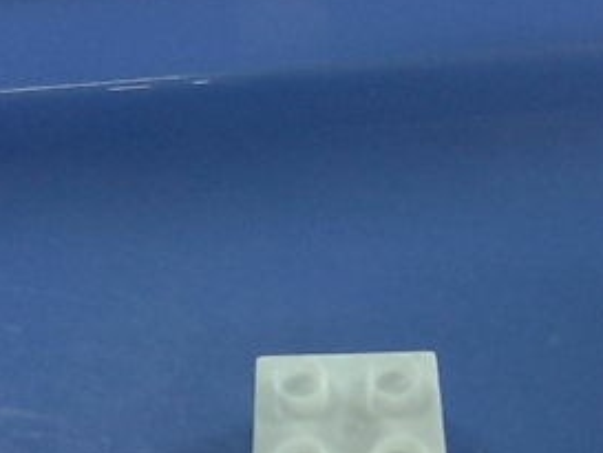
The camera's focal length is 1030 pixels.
Would you say the spot at pixel column 118, row 392 lies more than 11 centimetres from where the camera is?
Yes

If I'm looking through this camera, how far away is the spot at pixel column 104, row 383? Reply in plain English.
The spot at pixel column 104, row 383 lies at roughly 20.3 centimetres from the camera.

Work out how far the spot at pixel column 363, row 122 is from the camera's viewpoint. Reply in plain English.
The camera is separated from the spot at pixel column 363, row 122 by 25.1 centimetres.

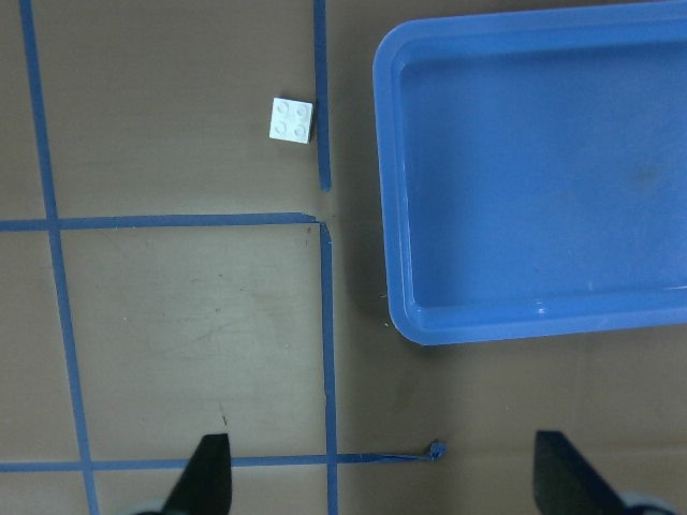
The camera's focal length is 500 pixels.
Would you say the spot at pixel column 307, row 453 lies more than 90 centimetres from where the camera is?
No

If I'm looking through this camera, how far away is the spot at pixel column 465, row 182? Reply in plain English.
The spot at pixel column 465, row 182 lies at roughly 43.6 centimetres from the camera.

Work out how far the spot at pixel column 25, row 474 is from the camera's viewpoint. Reply in plain English.
The camera is separated from the spot at pixel column 25, row 474 by 48.8 centimetres.

